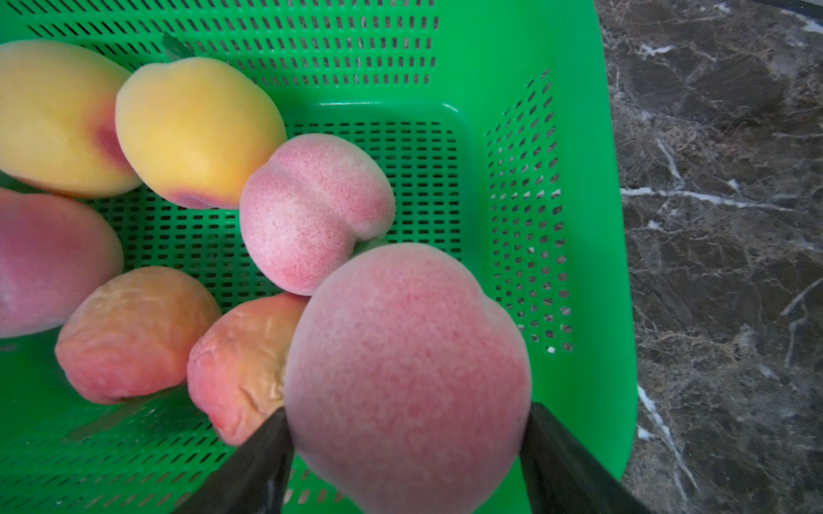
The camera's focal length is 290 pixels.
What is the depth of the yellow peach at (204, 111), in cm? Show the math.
True size ≈ 7.5 cm
Edge pixels: (151, 188), (234, 69)
Size in the image = √((234 − 151)² + (188 − 69)²) = 145 px
Distance from the camera = focal length × true size ÷ size in the image = 290 × 7.5 ÷ 145 = 15.0 cm
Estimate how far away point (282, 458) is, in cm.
8.4
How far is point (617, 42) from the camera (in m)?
0.236
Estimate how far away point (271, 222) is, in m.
0.133
